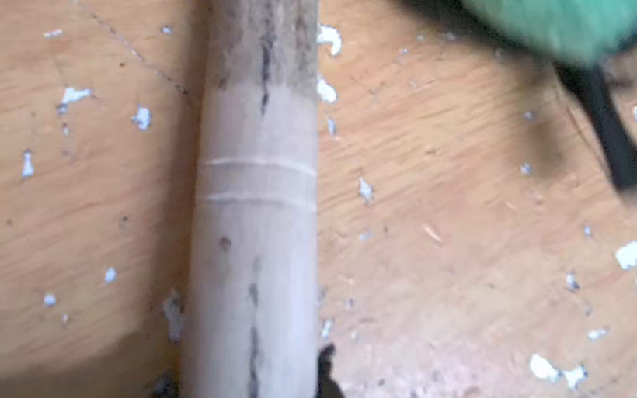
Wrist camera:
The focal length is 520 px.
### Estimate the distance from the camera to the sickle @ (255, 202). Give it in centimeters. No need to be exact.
9

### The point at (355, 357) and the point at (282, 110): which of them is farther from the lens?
point at (355, 357)

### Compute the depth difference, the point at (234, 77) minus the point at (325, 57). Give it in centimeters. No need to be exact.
-3

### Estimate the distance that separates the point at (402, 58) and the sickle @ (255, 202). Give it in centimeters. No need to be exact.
6

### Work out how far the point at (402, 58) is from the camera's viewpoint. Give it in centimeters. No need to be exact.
13

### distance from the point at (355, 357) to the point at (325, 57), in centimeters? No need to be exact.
6

